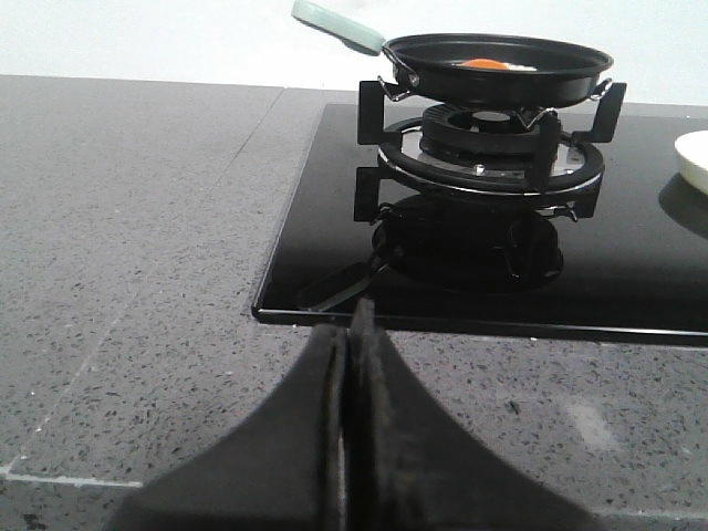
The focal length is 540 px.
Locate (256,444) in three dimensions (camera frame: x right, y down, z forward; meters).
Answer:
(-0.013, 0.026, 0.071)

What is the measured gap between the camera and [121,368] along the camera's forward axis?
214mm

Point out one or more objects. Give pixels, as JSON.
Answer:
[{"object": "black pan", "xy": [498, 69]}]

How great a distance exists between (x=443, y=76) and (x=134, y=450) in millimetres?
281

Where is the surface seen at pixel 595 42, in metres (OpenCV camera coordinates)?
(0.294, -0.242, 0.669)

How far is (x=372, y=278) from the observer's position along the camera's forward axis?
27.9 cm

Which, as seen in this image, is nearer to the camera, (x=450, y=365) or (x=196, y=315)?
(x=450, y=365)

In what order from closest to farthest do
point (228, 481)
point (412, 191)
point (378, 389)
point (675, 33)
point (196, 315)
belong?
point (228, 481), point (378, 389), point (196, 315), point (412, 191), point (675, 33)

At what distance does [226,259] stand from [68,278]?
0.252 feet

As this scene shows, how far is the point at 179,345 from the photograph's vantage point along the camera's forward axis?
228mm

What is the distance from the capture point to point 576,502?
0.168 m

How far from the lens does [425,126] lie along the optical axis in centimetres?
43.1

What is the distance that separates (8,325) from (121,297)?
0.151ft

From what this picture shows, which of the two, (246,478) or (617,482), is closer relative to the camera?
(246,478)

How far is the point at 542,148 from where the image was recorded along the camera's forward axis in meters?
0.362

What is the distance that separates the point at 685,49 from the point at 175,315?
27.55 inches

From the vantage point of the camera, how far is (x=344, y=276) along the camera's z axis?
27.9 centimetres

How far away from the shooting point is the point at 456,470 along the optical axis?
0.217 ft
